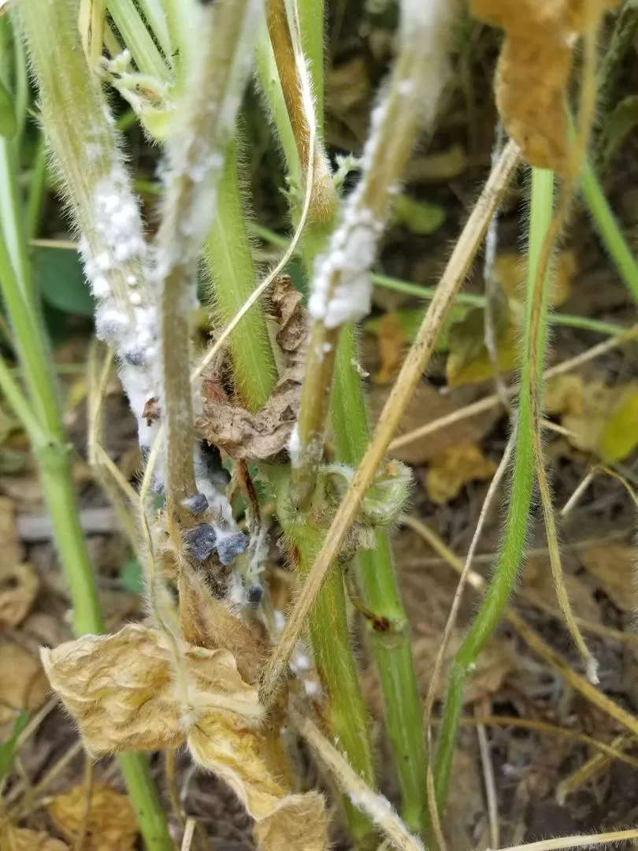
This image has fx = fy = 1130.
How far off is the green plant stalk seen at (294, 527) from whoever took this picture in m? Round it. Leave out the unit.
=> 0.21
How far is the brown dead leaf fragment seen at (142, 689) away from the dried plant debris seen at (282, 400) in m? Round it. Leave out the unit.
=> 0.06
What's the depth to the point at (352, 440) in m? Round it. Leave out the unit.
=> 0.23
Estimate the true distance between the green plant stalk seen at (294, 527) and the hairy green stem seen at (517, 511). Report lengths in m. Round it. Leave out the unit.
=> 0.05
